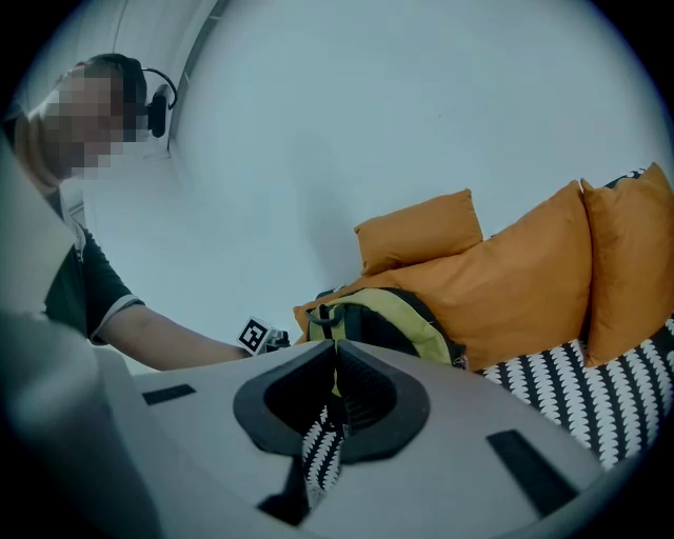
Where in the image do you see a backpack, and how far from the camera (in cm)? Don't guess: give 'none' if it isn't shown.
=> x=396, y=315, 27.1cm
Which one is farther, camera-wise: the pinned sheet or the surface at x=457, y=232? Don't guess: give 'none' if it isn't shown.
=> none
